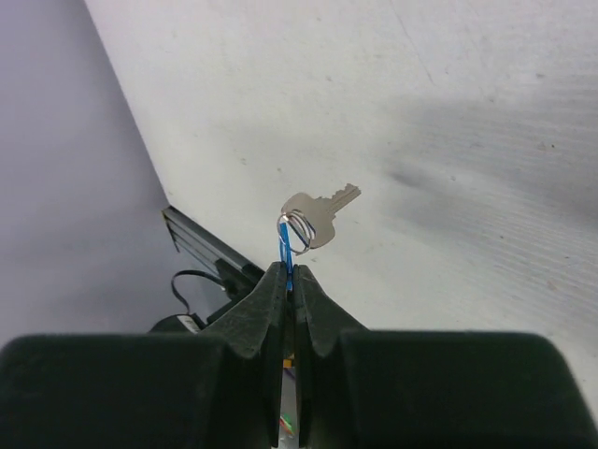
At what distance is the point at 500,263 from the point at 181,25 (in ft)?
0.935

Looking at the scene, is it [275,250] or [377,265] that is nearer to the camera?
[377,265]

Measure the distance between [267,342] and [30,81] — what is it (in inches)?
21.86

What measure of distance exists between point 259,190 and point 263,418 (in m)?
0.268

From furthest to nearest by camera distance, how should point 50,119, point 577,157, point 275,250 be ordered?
point 50,119 > point 275,250 > point 577,157

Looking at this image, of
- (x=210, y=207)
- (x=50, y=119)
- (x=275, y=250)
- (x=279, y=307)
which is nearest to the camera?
(x=279, y=307)

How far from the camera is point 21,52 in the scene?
44.9 cm

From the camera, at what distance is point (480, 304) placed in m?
0.190

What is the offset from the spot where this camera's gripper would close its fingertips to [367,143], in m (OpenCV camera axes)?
(0.041, -0.062, 0.049)

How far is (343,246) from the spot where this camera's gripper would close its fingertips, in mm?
121

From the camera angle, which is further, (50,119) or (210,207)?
(50,119)

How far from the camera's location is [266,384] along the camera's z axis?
0.062 m

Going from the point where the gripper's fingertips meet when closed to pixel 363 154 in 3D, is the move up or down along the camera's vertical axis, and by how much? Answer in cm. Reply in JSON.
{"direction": "up", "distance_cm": 5.7}

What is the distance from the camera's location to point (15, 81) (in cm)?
45.5

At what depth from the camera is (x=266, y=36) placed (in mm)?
220

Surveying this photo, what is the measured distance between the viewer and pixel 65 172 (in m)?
0.523

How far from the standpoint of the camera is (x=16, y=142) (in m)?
0.476

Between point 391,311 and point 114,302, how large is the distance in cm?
54.6

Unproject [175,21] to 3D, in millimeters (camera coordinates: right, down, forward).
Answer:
(-99, -165, 297)

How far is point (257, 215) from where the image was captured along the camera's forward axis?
13.93 inches

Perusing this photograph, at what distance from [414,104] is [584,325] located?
118 millimetres

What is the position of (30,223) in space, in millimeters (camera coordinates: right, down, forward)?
(-378, 0, 515)

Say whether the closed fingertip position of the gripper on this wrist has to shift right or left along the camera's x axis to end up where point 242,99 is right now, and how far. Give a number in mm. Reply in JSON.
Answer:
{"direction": "left", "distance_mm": 38}

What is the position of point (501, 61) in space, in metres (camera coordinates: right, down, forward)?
(0.073, -0.058, 0.129)

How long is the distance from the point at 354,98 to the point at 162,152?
0.371 meters

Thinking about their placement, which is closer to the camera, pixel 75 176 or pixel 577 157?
pixel 577 157

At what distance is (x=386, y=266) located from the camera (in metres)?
0.236
